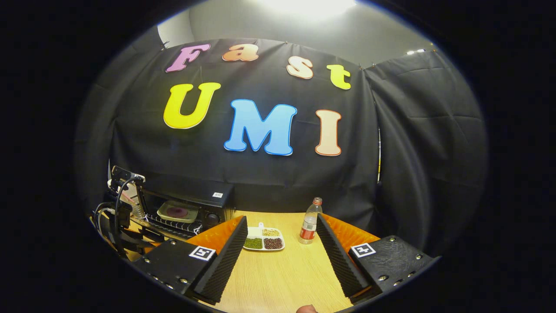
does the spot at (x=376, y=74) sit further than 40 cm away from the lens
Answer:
yes
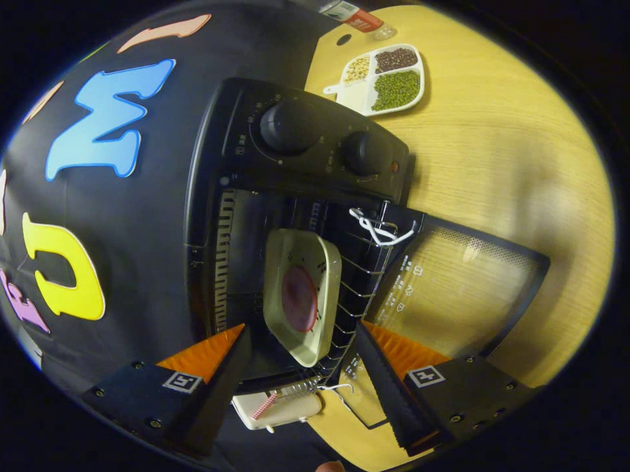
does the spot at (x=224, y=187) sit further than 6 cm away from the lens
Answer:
yes
